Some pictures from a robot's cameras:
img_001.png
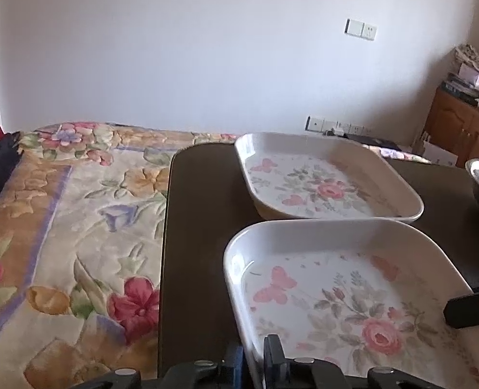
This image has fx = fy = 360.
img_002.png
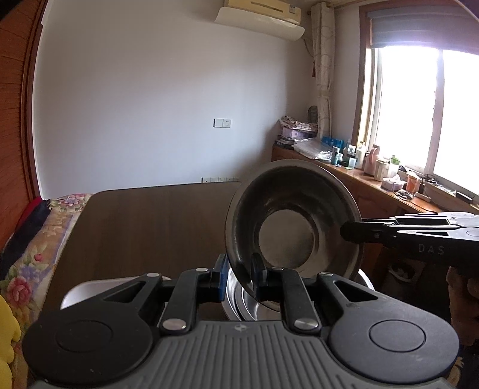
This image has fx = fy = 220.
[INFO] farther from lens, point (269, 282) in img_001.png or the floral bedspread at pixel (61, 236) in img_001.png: the floral bedspread at pixel (61, 236) in img_001.png
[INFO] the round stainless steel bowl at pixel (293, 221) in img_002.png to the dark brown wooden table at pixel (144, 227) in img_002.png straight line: 296 mm
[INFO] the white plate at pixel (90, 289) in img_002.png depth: 203 mm
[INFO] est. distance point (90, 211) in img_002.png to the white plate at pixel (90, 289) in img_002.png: 292 mm
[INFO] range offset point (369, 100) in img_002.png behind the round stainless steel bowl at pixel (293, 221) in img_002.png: 1324 mm
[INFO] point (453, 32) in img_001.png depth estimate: 1638 mm
